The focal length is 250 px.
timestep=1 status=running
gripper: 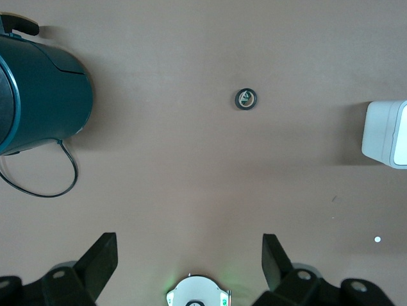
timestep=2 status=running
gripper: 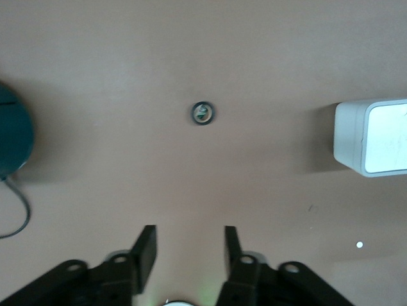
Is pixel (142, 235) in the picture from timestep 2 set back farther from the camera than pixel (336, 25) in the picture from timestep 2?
No.
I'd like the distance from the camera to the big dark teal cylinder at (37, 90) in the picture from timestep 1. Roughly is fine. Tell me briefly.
Approximately 436 millimetres.
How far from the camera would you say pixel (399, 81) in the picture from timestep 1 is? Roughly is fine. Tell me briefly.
608 millimetres.
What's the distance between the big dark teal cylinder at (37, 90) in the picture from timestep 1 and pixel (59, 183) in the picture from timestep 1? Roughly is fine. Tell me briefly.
~345 millimetres
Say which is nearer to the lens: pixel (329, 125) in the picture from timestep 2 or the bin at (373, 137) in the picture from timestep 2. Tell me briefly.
That's the bin at (373, 137) in the picture from timestep 2.
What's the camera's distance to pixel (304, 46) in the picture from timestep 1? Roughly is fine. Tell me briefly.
It's about 599 millimetres away.
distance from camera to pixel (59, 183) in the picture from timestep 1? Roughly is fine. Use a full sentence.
Pixel (59, 183) in the picture from timestep 1 sits about 696 millimetres away.
